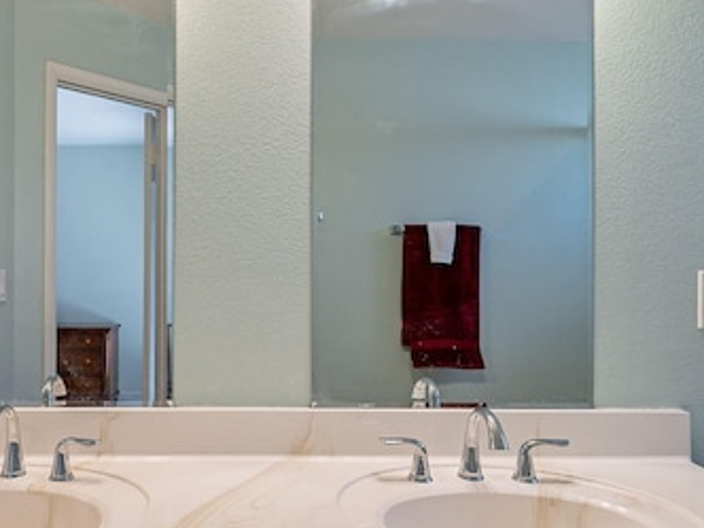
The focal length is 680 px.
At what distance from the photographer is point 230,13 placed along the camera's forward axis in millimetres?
1421

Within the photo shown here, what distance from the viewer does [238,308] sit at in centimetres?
142

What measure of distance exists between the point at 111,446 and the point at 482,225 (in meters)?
0.90

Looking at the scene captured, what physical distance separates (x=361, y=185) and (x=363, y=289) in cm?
22

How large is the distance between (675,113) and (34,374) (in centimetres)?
146

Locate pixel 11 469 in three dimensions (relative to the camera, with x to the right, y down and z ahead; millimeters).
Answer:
(-635, 386, 1195)

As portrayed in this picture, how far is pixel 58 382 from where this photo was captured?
1.37m

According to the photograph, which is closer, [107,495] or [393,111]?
[107,495]

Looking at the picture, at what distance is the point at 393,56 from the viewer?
149 centimetres

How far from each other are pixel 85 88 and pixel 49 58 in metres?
0.10

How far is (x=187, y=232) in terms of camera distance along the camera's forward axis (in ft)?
4.62

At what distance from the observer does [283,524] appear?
105 cm

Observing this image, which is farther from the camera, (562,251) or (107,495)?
(562,251)

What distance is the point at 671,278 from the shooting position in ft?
5.15

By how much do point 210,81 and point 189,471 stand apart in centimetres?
80

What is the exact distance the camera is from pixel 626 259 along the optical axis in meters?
1.56

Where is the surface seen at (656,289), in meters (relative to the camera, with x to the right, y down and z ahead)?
(0.63, 0.05, 1.57)

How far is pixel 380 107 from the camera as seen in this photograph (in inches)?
58.2

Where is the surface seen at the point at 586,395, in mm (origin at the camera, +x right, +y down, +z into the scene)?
(480, 277, 1543)

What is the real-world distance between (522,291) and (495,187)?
23 centimetres

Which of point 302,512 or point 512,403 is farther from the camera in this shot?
point 512,403
